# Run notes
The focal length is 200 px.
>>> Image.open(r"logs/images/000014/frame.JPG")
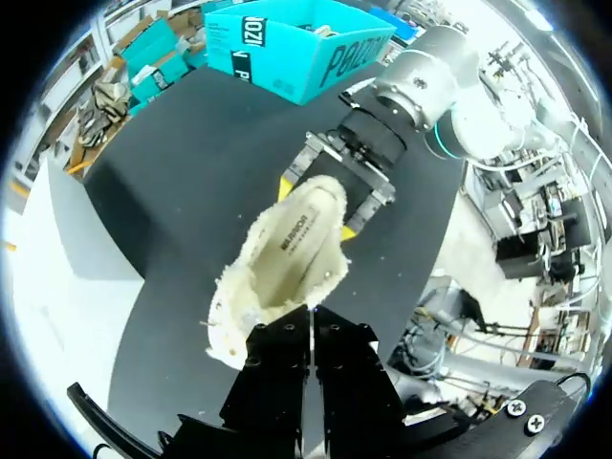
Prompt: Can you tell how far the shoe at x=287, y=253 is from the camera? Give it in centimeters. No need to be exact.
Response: Depth: 25 cm.

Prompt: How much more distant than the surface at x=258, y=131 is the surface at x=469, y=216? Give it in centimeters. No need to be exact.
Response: Depth difference is 116 cm.

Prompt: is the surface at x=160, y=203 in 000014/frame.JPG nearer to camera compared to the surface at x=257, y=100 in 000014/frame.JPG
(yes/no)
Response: Yes

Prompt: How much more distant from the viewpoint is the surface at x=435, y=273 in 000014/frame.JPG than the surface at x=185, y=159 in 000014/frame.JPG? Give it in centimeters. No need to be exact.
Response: Approximately 94 cm.

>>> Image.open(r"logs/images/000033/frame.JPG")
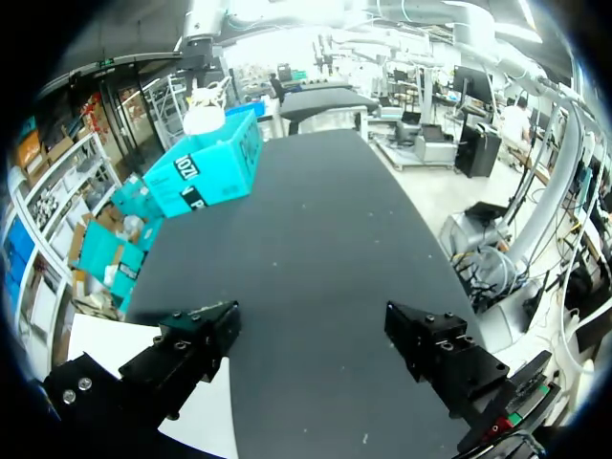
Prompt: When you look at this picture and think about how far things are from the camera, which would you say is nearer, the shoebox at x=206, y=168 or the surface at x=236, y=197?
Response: The shoebox at x=206, y=168.

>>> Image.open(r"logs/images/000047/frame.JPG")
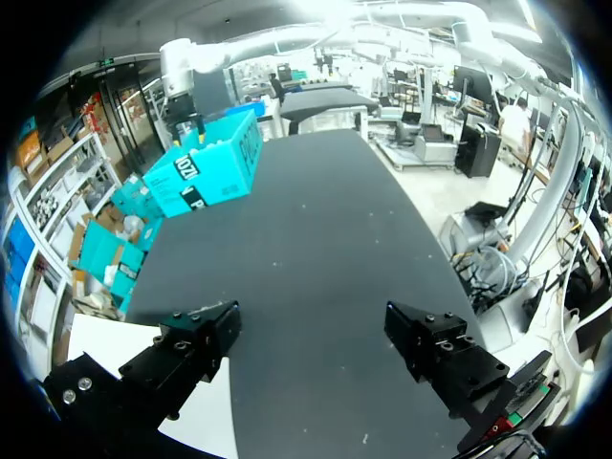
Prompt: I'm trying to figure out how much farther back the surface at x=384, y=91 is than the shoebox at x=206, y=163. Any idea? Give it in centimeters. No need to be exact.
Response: It's 240 cm farther away.

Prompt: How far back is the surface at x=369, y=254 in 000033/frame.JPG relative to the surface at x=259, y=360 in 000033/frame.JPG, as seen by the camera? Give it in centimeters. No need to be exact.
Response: That's about 10 cm.

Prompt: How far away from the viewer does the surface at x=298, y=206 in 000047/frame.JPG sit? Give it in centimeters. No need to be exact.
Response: Approximately 45 cm.

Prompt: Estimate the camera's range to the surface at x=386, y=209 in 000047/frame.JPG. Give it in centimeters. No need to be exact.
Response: 40 cm.

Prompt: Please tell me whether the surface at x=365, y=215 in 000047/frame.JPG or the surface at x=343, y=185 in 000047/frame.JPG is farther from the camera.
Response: The surface at x=343, y=185 in 000047/frame.JPG sits farther back.

